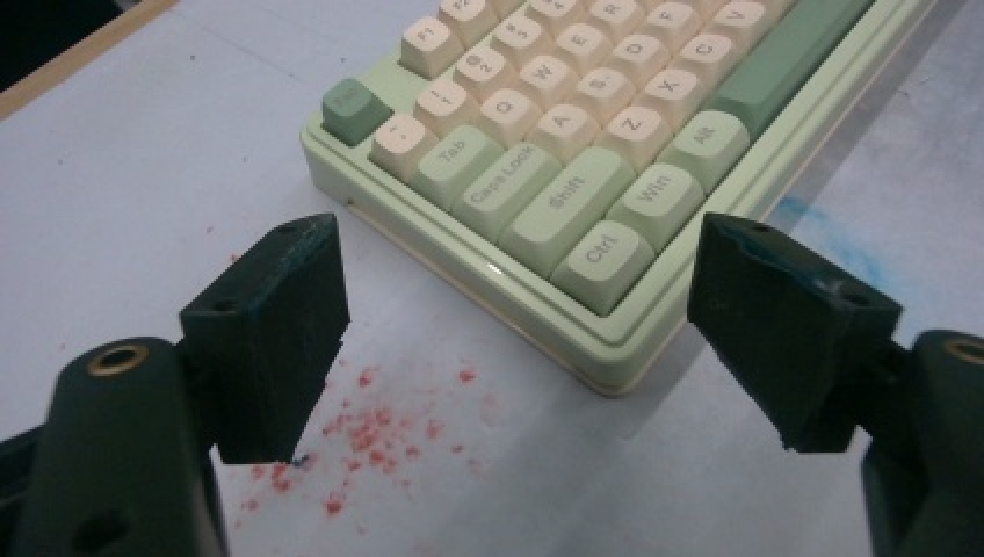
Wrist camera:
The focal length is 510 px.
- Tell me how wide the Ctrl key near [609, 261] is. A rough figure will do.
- About 22 mm.
